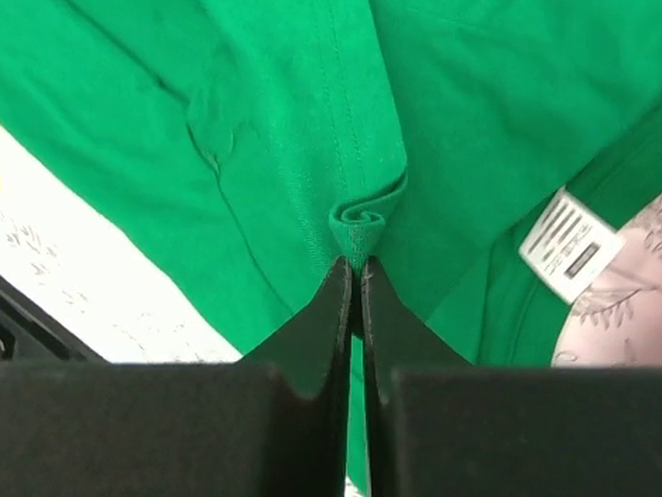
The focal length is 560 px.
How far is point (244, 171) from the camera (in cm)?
28.1
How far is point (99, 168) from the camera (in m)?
0.324
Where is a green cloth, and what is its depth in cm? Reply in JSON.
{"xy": [285, 64], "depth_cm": 21.9}
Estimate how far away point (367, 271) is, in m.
0.131
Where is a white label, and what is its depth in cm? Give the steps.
Location: (570, 244)
Edges: (542, 279), (594, 215)
Size in pixels = sqrt((594 - 542)^2 + (279 - 215)^2) = 82 px
True size: about 3.2 cm
Depth = focal length * true size / size in pixels = 560 * 3.2 / 82 = 21.9 cm
